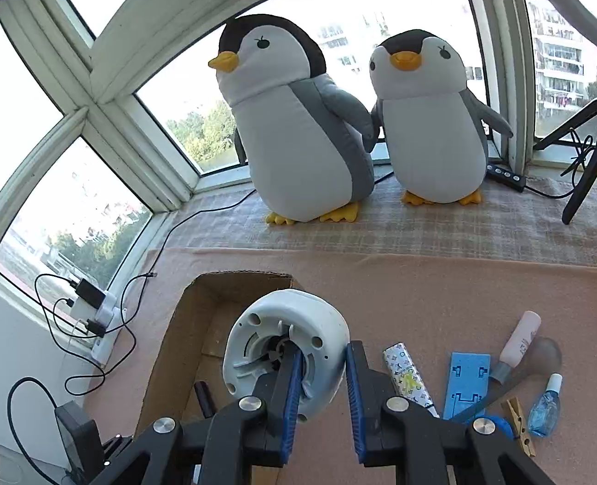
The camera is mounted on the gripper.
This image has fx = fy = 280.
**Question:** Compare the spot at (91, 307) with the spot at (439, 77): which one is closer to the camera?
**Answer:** The spot at (439, 77).

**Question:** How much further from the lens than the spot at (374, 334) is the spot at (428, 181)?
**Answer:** 0.043 m.

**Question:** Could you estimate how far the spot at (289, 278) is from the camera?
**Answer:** 0.278 m.

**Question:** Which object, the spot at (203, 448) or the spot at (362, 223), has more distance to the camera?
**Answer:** The spot at (362, 223).

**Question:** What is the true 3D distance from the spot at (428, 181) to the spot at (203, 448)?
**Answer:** 0.334 m.

